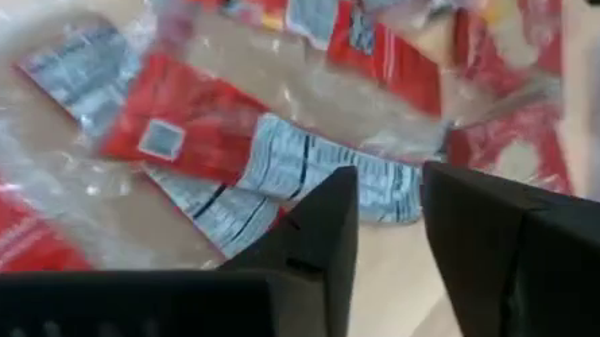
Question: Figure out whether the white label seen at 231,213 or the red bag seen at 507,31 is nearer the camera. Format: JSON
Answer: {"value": "white label"}

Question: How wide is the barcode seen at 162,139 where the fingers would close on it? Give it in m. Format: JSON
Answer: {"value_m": 0.015}

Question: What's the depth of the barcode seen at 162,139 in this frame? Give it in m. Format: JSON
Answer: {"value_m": 0.176}

